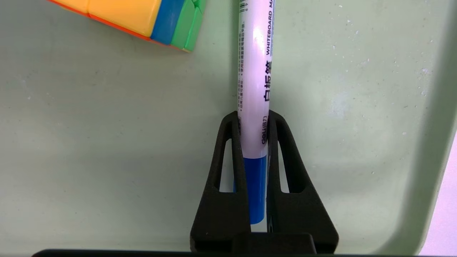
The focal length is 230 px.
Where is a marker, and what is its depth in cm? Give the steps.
Location: (254, 89)
Edge pixels: (237, 111), (268, 112)
Size in the image = sqrt((268 - 237)**2 + (112 - 111)**2) = 31 px
Physical size ~ 1.4 cm
Depth = focal length * physical size / size in the image = 230 * 1.4 / 31 = 10.4 cm
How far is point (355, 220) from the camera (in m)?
0.143
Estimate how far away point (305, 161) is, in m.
0.133
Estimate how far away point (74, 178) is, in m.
0.134
